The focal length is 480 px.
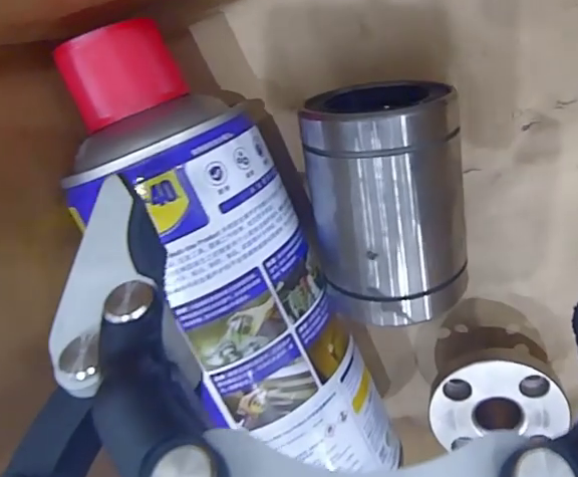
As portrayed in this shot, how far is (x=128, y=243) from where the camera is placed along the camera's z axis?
0.331ft

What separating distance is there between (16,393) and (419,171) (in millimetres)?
123

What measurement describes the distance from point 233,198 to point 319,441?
8.9cm

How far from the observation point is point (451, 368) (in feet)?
0.645

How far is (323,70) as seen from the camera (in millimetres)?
172

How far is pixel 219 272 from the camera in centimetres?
15.1

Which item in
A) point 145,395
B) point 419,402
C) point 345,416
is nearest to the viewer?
point 145,395

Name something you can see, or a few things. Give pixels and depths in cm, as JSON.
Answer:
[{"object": "steel cylinder", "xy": [381, 205], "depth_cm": 13.5}, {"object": "red cap", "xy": [120, 73], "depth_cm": 14.5}]

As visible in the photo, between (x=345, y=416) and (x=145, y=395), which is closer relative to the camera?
(x=145, y=395)

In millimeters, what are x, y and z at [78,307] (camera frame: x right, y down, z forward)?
(-36, 11, 94)

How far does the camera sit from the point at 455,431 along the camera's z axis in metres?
0.204

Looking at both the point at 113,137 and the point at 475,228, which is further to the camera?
the point at 475,228

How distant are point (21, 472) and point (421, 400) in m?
0.180

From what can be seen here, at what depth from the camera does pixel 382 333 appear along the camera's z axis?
8.64 inches

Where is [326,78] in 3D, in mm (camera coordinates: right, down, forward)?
(12, -59, 173)

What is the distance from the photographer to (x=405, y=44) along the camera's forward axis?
15.9 centimetres

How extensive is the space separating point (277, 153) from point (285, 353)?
0.246ft

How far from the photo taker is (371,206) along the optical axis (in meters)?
0.136
